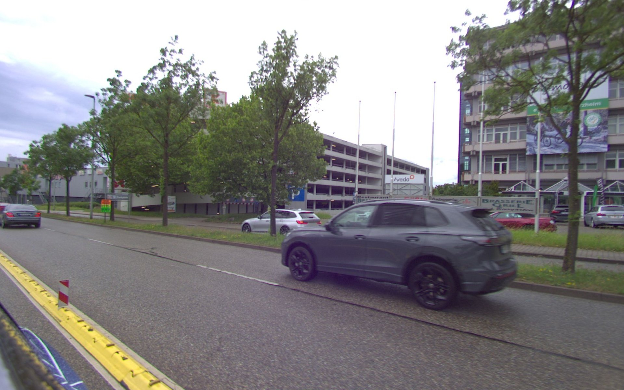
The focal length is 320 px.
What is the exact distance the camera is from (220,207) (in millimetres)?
50166

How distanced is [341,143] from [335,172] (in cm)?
630

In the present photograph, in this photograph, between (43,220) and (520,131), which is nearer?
(43,220)

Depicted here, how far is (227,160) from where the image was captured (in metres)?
26.9

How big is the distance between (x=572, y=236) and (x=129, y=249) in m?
11.7

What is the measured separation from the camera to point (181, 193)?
161 feet

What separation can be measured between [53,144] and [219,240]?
30372 millimetres

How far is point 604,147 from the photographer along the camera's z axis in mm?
39255

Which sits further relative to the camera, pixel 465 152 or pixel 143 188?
pixel 465 152

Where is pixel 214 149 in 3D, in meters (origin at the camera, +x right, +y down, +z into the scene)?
(-7.90, -3.66, 27.83)

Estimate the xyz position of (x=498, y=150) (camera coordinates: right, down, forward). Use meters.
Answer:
(27.20, -6.05, 46.13)

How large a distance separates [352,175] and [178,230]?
58.0 meters

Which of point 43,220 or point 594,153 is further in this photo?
point 594,153

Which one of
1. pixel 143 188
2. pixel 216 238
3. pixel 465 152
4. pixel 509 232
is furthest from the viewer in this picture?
pixel 465 152

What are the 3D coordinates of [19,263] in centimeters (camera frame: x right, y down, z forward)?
(-695, 163, 784)

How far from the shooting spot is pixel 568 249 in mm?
3913

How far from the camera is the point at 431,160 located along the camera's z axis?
54.9ft

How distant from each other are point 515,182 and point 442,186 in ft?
32.7

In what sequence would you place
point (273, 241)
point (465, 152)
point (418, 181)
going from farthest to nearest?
1. point (418, 181)
2. point (465, 152)
3. point (273, 241)

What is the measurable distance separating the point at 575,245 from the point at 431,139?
1373cm

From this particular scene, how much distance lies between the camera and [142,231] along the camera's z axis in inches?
722

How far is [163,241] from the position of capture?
555 inches

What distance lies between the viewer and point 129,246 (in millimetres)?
11700
